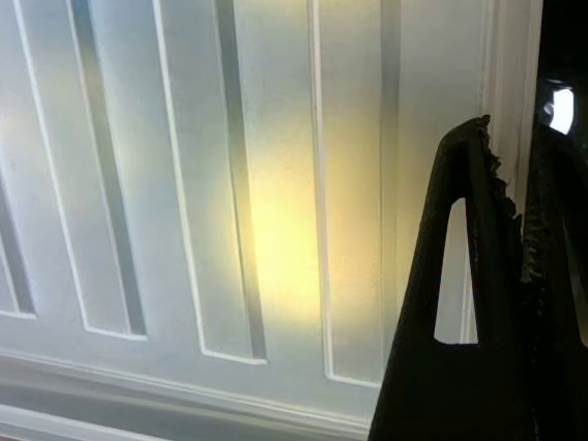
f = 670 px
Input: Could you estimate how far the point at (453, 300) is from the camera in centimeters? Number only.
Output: 15.8
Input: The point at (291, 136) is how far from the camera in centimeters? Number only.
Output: 16.5
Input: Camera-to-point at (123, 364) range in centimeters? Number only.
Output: 21.5
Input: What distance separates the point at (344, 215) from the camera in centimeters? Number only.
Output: 16.8
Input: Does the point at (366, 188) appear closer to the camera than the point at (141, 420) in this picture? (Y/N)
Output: Y
